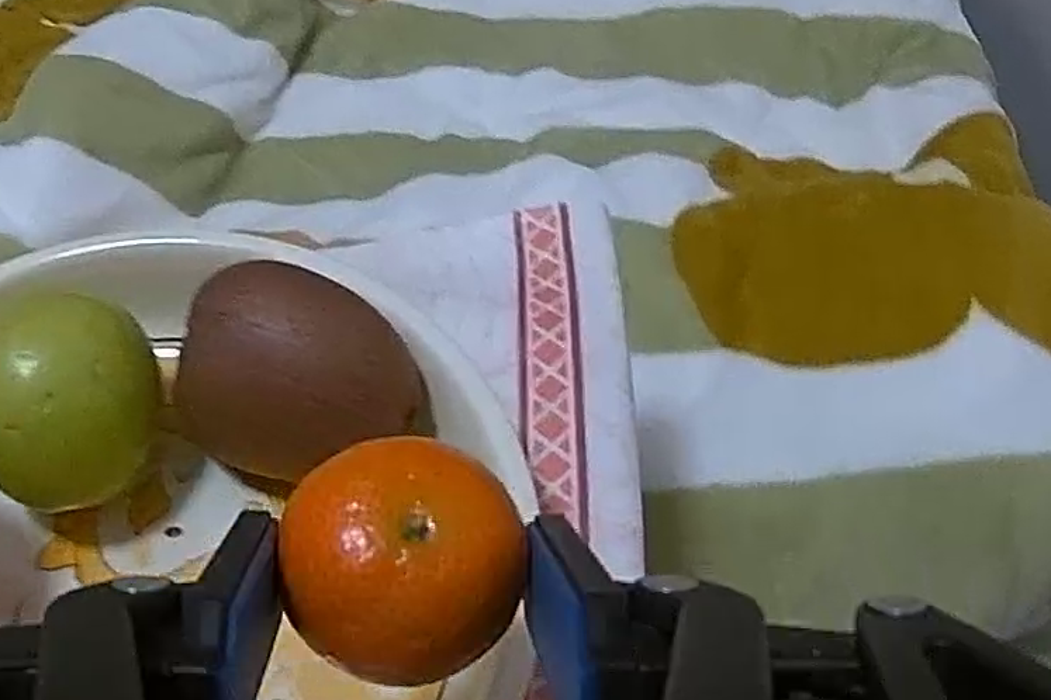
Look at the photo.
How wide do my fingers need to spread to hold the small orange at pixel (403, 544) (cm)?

Somewhere near 3.1 cm.

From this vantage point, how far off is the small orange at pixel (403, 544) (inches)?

Looks like 4.9 in.

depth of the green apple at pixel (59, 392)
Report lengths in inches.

Looks like 9.5 in.

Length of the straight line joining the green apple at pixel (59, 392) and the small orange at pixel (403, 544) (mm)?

Roughly 140 mm in a straight line.

